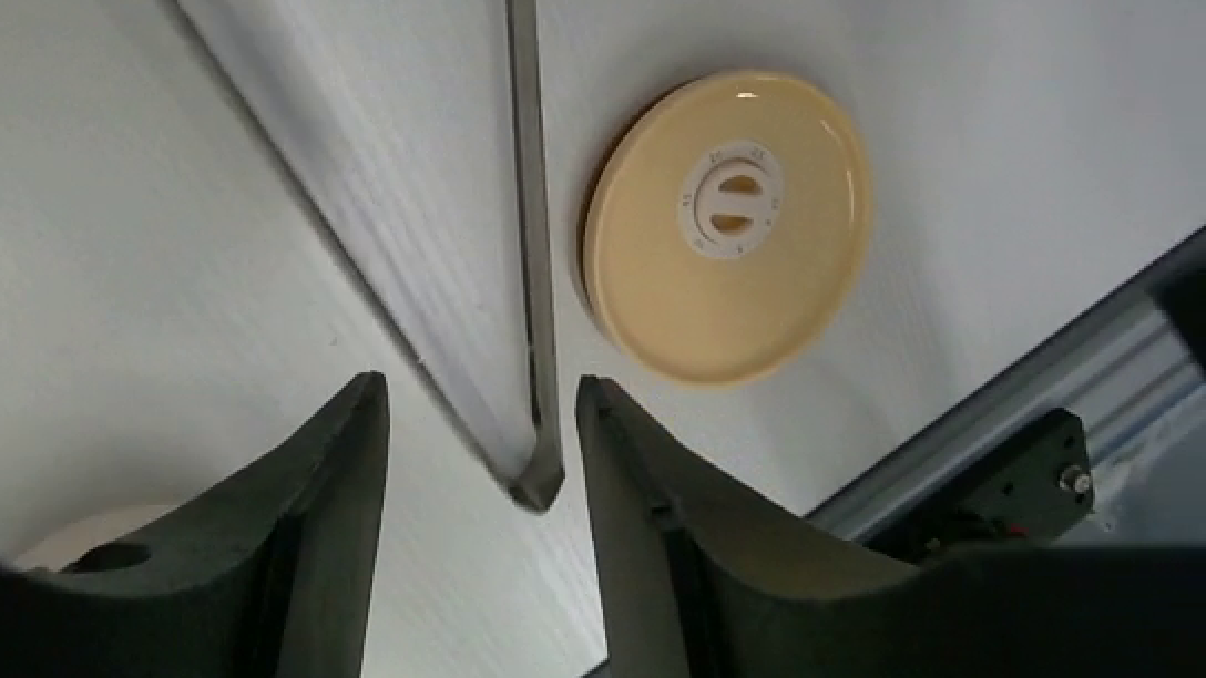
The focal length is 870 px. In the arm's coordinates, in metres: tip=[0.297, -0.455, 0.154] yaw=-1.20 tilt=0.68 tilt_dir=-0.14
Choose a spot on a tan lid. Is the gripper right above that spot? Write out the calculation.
Tan lid: pixel (730, 207)
Going straight down, the gripper lands at: (337, 235)
Offset right in the image ≈ 0.132 m
Offset up in the image ≈ 0.003 m
Image right, in the arm's axes = (cos(yaw), sin(yaw)) = (cos(-1.20), sin(-1.20)) = (0.362, -0.932)
Image up, in the arm's axes = (-sin(yaw), cos(yaw)) = (0.932, 0.362)
Move = offset right · image right + offset up · image up = 0.132 · (0.362, -0.932) + 0.003 · (0.932, 0.362) = (0.051, -0.122) m
Target = tip + move = (0.297, -0.455) + (0.051, -0.122) = (0.348, -0.577) m
Length of the move = √(0.051² + (-0.122)²) = 0.132 m
Lined up (within 0.02 m)? 0.132 ≥ 0.02, so no
